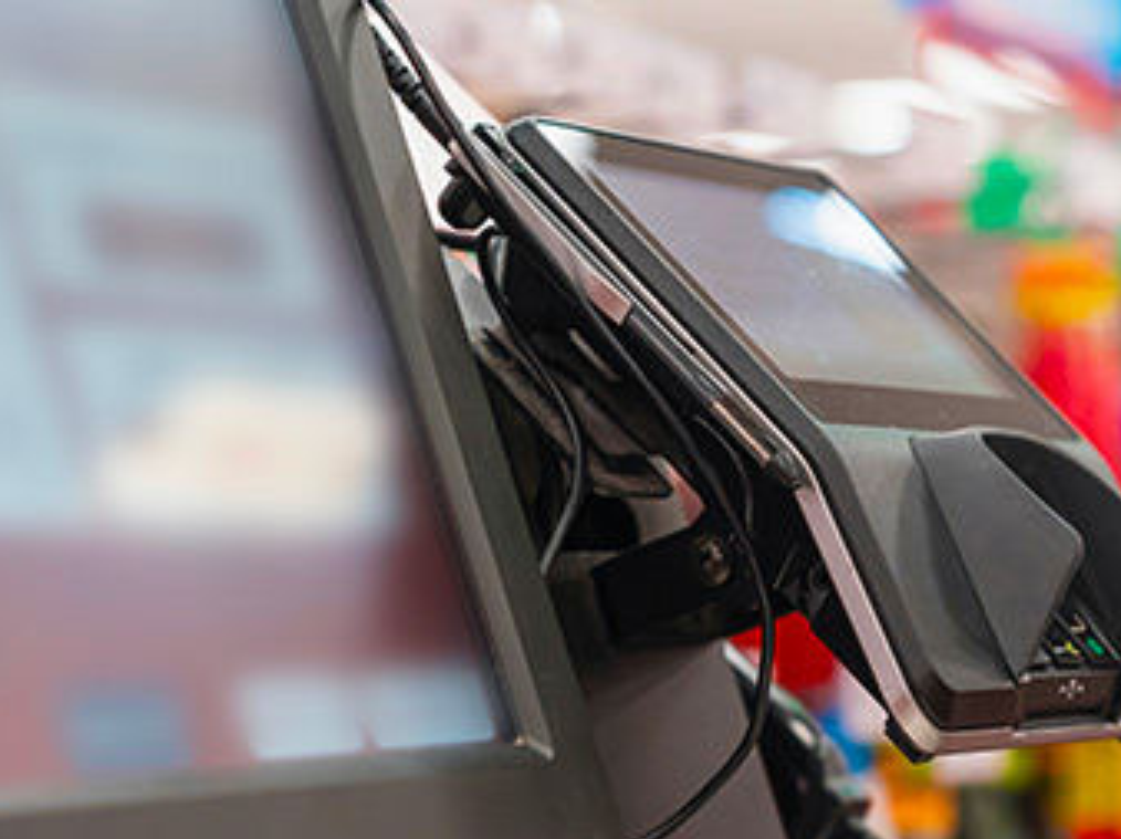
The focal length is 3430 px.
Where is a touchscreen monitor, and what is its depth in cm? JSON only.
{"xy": [807, 283], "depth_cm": 83.2}
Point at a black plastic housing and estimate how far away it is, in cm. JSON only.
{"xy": [897, 485], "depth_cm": 76.9}
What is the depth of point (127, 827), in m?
0.673
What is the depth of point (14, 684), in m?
0.681
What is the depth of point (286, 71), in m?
0.766
